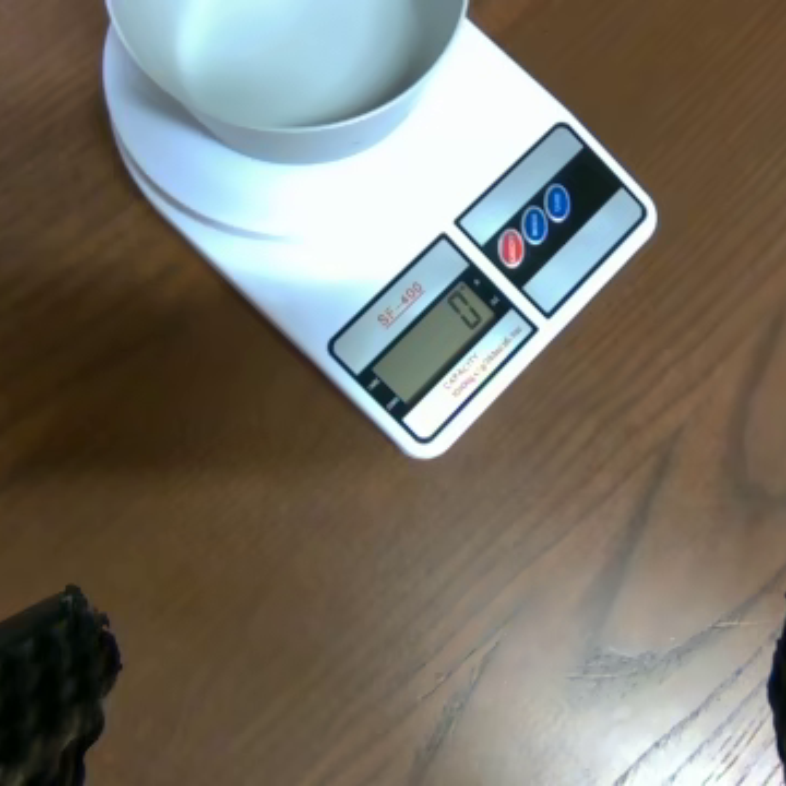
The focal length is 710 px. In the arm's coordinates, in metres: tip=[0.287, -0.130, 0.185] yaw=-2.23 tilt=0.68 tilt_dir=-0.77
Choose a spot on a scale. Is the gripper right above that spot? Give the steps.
Scale: at (422, 252)
Going straight down, the gripper lands at: (402, 581)
Gap right in the picture ≈ 0.004 m
Gap up in the picture ≈ 0.128 m
Picture right, in the arm's axes = (cos(yaw), sin(yaw)) = (cos(-2.23), sin(-2.23)) = (-0.612, -0.790)
Picture up, in the arm's axes = (-sin(yaw), cos(yaw)) = (0.790, -0.612)
Move = gap right * picture right + gap up * picture up = 0.004 * (-0.612, -0.790) + 0.128 * (0.790, -0.612) = (0.099, -0.081) m
Target = tip + move = (0.287, -0.130) + (0.099, -0.081) = (0.386, -0.211) m
Distance to move = sqrt(0.099^2 + (-0.081)^2) = 0.128 m
Lined up (within 0.02 m)? 0.128 >= 0.02, so no
